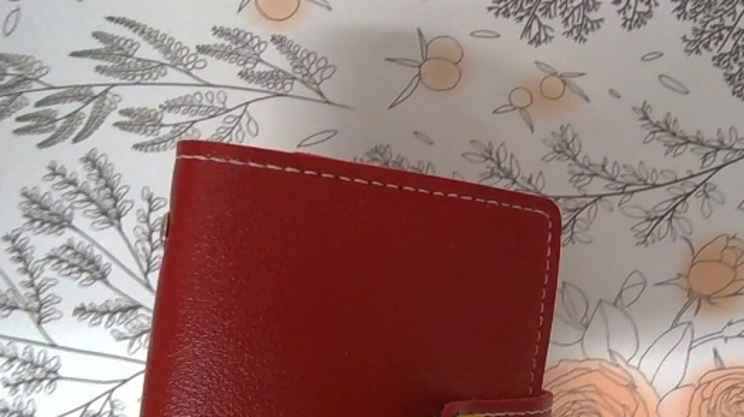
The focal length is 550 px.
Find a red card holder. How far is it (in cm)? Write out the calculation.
Position in the image: (343, 301)
Endpoints: (149, 356), (549, 406)
Size in pixels = √((549 − 149)² + (406 − 356)²) = 403 px
Actual size ≈ 7.4 cm
Distance = focal length × actual size / size in pixels = 550 × 7.4 / 403 = 10.1 cm
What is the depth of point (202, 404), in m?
0.091
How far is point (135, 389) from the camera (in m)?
0.147
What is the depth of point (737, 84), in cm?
15.0
